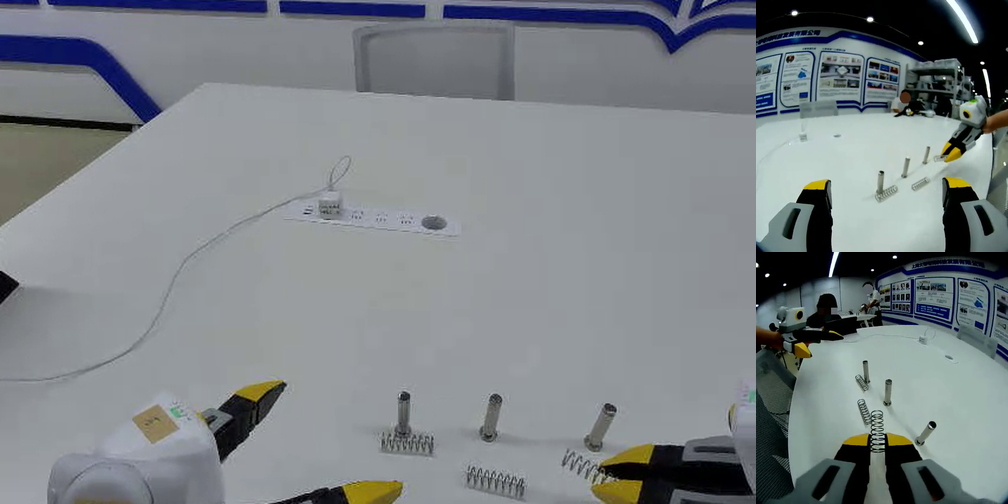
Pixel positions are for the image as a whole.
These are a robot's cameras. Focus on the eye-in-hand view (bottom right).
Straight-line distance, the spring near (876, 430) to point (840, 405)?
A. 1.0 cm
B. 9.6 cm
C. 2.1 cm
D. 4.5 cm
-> B
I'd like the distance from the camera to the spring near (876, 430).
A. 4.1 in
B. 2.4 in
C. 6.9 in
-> C
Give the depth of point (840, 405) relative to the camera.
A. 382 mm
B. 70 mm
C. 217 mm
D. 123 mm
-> C
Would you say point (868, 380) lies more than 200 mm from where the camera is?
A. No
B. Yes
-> B
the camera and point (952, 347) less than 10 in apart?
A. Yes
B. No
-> B
